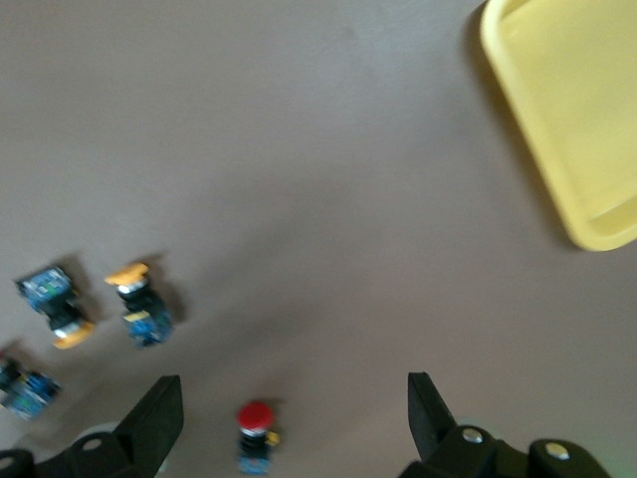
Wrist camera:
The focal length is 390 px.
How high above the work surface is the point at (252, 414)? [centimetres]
around 1.7 centimetres
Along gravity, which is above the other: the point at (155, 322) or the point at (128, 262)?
the point at (155, 322)
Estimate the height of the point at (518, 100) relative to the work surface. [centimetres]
around 2.4 centimetres
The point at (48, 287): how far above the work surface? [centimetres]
around 3.1 centimetres
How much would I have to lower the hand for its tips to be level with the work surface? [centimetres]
around 23.4 centimetres
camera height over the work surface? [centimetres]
around 37.5 centimetres
